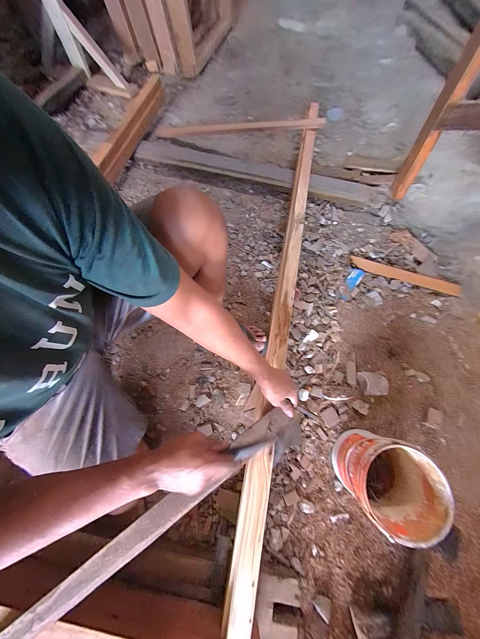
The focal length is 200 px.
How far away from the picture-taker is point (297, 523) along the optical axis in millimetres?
564

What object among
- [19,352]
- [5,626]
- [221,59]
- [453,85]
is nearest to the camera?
[19,352]

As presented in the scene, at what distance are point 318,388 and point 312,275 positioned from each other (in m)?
0.453

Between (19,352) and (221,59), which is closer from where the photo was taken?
(19,352)

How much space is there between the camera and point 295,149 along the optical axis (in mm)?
1153

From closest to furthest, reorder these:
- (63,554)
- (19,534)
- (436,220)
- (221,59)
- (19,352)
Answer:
1. (19,352)
2. (19,534)
3. (63,554)
4. (436,220)
5. (221,59)

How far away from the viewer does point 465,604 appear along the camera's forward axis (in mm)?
488

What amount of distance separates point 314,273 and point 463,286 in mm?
580

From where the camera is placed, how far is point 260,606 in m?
0.475

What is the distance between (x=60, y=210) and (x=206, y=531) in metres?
0.773

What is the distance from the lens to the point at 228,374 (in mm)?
702

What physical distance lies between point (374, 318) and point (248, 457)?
664 mm

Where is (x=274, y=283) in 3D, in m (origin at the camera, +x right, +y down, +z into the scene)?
(0.141, -0.149, 0.838)

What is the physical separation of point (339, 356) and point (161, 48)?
2157 mm

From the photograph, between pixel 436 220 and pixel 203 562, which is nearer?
pixel 203 562

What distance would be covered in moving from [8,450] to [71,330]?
0.378m

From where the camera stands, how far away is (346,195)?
1004 mm

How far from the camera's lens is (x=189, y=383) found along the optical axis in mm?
688

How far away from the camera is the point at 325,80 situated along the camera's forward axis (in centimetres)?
139.9

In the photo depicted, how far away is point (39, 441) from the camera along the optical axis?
0.410 m

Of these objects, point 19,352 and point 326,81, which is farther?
point 326,81

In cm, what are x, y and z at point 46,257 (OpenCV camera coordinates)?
(-17.0, -5.5, 18.0)

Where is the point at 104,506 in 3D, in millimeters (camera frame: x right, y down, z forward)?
(-204, 283, 308)
